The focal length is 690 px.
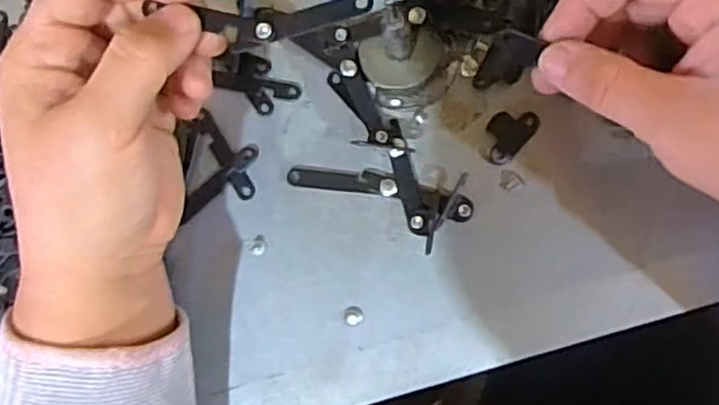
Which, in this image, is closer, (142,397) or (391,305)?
(142,397)

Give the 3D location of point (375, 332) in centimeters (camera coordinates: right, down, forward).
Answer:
(0.7, 6.0, 32.3)

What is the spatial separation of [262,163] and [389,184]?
0.208ft

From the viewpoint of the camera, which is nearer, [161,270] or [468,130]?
[161,270]

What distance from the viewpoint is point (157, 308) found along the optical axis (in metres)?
0.286

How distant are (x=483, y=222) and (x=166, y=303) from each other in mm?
144

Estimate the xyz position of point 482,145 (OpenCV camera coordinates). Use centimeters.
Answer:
(5.8, -2.7, 32.2)

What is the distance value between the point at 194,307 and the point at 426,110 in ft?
0.484

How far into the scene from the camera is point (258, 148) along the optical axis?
0.336m

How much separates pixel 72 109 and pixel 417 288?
168 mm

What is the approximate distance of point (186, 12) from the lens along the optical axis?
24.9cm

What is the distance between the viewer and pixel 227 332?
13.19 inches

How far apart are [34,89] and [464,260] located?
189 millimetres

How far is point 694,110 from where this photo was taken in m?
0.225

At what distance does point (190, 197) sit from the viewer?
0.340 m

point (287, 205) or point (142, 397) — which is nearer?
point (142, 397)

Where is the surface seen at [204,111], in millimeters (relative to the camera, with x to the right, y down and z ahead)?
(-76, -45, 340)

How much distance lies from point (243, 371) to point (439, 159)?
13.7cm

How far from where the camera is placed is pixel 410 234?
0.321m

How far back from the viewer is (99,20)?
0.256 meters

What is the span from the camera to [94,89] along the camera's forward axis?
0.230 meters
